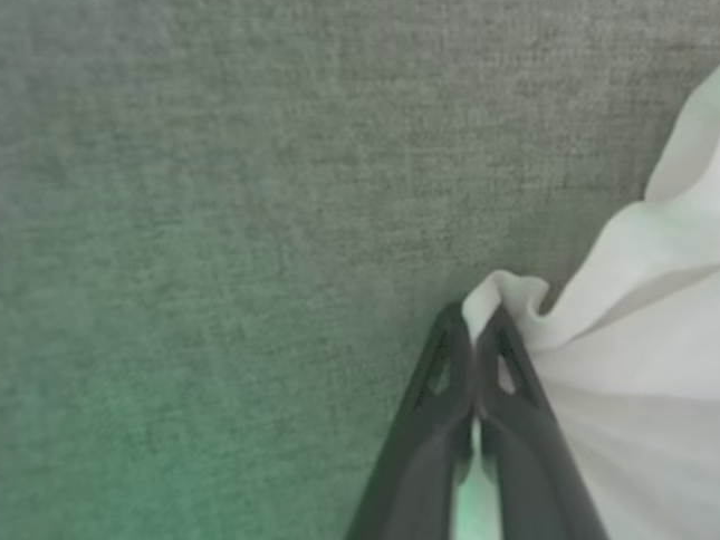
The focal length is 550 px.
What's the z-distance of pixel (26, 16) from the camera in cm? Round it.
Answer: 8 centimeters.
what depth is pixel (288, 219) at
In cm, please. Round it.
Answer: 8 centimeters.
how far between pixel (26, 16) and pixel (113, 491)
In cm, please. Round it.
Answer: 7 centimeters.
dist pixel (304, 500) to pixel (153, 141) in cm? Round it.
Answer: 6 centimeters.
